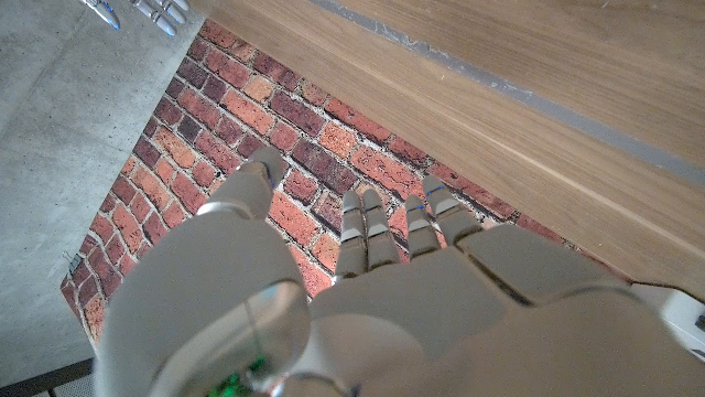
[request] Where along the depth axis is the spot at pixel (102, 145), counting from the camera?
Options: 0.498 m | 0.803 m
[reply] 0.803 m
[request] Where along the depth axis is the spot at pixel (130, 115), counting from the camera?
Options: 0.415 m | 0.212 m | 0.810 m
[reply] 0.810 m
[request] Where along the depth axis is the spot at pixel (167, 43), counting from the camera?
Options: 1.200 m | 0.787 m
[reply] 0.787 m
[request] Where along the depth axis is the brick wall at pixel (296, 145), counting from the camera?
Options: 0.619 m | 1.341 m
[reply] 0.619 m
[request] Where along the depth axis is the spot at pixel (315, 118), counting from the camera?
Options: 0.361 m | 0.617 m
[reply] 0.617 m
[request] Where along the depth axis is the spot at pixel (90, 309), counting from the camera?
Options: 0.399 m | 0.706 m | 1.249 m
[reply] 0.706 m
